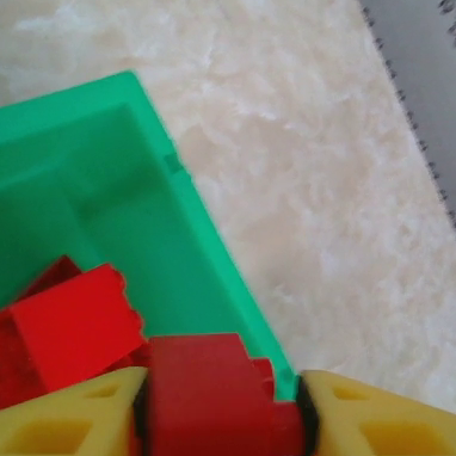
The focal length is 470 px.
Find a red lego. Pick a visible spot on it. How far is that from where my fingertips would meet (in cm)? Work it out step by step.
Where the fingertips would meet: at (225, 391), depth ≈ 9.4 cm
Red lego: at (207, 401), depth ≈ 7.5 cm
Forward = object depth - fingertip depth = 7.5 - 9.4 = -1.9 cm
Right of the fingertips ≈ -0.3 cm
Down from the fingertips ≈ -0.5 cm
Straight-line distance = sqrt(forward^2 + right^2 + down^2) = sqrt((-1.9)^2 + (-0.3)^2 + (-0.5)^2) = 2.0 cm
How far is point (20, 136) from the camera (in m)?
0.134
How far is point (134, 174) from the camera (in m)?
0.172
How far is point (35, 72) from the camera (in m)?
0.223
